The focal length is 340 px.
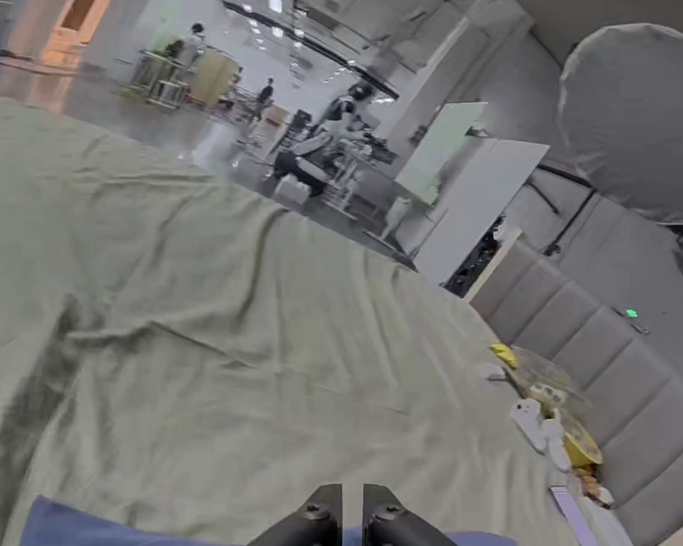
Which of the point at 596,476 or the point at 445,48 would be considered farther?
the point at 445,48

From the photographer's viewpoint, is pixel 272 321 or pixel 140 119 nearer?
pixel 272 321

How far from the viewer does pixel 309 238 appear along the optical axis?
892 millimetres

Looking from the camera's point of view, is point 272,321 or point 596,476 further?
point 596,476

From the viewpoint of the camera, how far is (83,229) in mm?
394

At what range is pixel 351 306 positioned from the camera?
667 millimetres

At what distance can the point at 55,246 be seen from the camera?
0.33 metres

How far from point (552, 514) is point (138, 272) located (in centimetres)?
72.6

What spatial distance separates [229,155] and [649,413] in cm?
452.7

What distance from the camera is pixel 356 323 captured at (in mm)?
610

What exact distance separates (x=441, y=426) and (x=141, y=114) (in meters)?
4.92

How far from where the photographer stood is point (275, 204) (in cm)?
100.0

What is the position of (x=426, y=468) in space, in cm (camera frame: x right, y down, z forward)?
(10.6, 23.7, 36.6)

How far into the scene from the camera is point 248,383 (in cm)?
33.8

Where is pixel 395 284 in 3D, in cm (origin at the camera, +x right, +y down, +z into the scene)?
(15.2, 3.2, 97.2)

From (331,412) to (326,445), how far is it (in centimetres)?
5.3

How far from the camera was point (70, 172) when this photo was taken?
506 millimetres

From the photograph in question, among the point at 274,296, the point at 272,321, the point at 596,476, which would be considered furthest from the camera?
the point at 596,476

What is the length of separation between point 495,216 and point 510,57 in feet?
17.60

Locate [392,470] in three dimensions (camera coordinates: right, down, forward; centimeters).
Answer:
(5.6, 21.7, 33.6)

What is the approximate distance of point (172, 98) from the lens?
4.81 metres

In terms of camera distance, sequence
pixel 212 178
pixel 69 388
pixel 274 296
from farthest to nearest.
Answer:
pixel 212 178 > pixel 274 296 > pixel 69 388

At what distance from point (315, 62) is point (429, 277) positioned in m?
5.61
